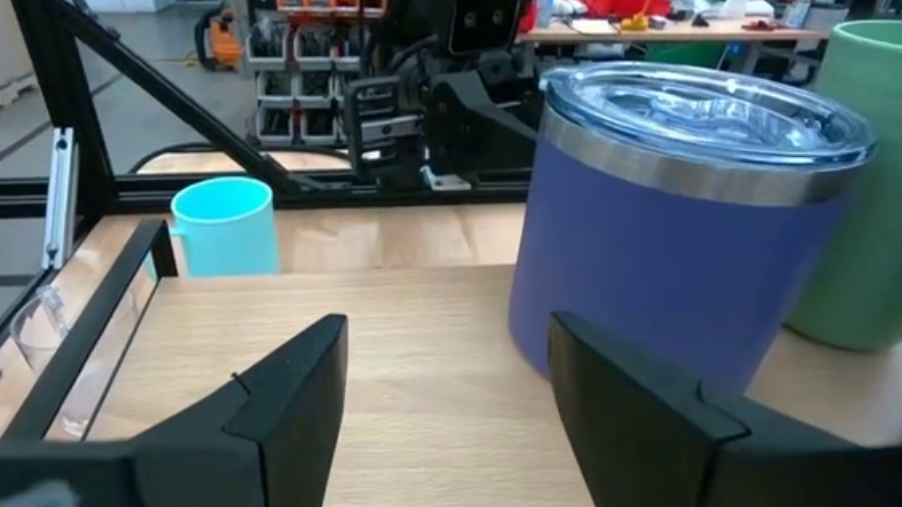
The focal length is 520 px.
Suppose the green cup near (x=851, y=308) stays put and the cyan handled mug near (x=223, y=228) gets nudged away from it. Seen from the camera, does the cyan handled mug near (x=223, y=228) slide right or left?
left

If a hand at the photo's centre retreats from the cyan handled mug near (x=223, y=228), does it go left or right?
right

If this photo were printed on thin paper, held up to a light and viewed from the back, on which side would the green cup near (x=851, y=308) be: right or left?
left

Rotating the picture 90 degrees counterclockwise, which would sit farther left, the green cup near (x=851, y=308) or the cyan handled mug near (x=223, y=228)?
the cyan handled mug

